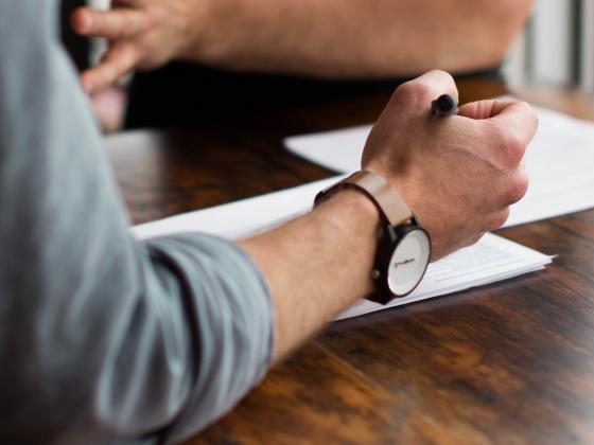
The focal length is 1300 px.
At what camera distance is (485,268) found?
1.02 m

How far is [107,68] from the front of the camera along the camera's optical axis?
56.5 inches

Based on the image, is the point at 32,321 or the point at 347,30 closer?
the point at 32,321

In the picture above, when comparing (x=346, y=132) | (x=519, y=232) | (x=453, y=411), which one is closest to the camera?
(x=453, y=411)

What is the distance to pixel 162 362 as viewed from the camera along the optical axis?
684mm

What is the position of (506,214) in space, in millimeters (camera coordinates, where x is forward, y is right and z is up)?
(974, 156, 6)

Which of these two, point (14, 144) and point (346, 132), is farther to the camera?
point (346, 132)

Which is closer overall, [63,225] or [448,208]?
[63,225]

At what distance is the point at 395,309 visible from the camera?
0.96m

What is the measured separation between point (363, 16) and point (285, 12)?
10 cm

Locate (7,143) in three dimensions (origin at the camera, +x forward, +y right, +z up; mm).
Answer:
(594, -134, 37)

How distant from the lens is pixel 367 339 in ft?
2.99

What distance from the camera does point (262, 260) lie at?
2.59 ft

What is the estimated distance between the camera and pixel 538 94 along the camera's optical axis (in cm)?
164

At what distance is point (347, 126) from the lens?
155cm

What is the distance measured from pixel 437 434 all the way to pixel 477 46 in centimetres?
99

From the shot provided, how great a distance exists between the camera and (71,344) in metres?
0.64

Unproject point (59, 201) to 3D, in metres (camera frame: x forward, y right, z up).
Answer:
(0.62, -0.11, 0.01)

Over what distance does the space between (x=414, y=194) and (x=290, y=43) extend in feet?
2.55

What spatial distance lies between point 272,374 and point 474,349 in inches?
5.6

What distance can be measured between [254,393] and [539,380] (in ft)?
0.60

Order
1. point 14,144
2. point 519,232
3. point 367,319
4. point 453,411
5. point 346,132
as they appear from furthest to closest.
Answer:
point 346,132
point 519,232
point 367,319
point 453,411
point 14,144

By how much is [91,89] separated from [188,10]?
228 mm
